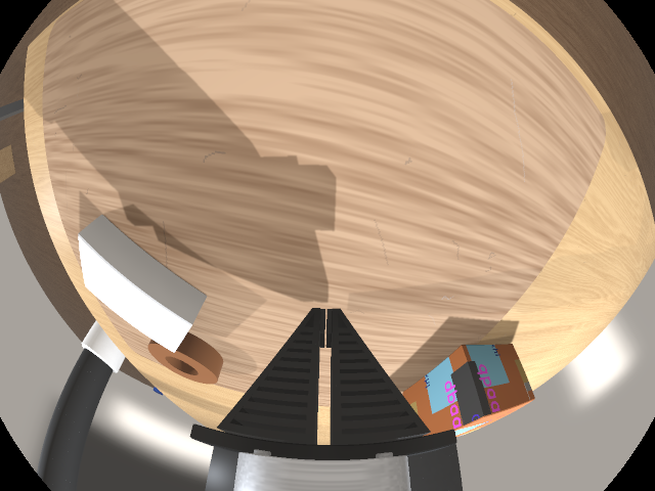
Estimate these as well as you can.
Depth reading at the point at 422,325? Give it in centimetres. Roughly is fine.
13 centimeters, roughly.
Depth reading at the point at 314,381? Give it in centimetres. Roughly is fine.
7 centimeters, roughly.
Depth reading at the box located at 137,284? Give it in centimetres. Roughly is fine.
9 centimeters, roughly.
Depth reading at the point at 148,214? Give it in centimetres. Roughly is fine.
9 centimeters, roughly.
